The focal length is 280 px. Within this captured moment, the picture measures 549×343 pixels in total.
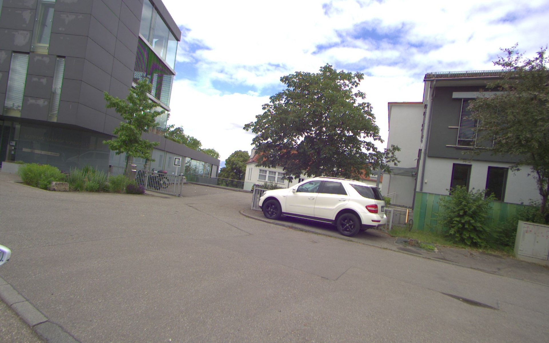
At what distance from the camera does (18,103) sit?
47.2ft

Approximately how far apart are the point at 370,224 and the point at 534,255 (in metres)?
5.18

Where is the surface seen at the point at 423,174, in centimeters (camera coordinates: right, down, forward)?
(791, -24, 1515)

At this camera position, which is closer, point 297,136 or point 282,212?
point 282,212

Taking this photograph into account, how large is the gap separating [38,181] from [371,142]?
14.1 metres

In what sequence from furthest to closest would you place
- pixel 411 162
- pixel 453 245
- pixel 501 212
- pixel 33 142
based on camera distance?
pixel 411 162 > pixel 33 142 > pixel 501 212 > pixel 453 245

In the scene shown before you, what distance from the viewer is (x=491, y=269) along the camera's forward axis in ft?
23.9

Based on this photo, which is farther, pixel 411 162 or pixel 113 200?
pixel 411 162

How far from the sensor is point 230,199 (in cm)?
1869

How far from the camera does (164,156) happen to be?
2572cm

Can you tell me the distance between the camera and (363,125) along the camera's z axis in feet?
38.3

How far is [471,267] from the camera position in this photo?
23.7 feet

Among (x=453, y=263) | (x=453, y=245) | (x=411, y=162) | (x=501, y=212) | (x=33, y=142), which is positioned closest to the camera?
(x=453, y=263)

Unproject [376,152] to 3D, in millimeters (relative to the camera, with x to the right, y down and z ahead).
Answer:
(4722, -1199, 13193)

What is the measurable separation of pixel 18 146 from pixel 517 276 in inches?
959

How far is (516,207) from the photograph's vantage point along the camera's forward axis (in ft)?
36.1

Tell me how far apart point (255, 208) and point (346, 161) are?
4813 millimetres

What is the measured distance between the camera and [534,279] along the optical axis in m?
6.62

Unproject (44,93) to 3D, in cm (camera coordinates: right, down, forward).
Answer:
(-1153, -411, 1406)

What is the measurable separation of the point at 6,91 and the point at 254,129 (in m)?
12.6

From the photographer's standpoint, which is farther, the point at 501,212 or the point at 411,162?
the point at 411,162

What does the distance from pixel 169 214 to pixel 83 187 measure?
18.6 feet

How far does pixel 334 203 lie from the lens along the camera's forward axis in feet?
30.8
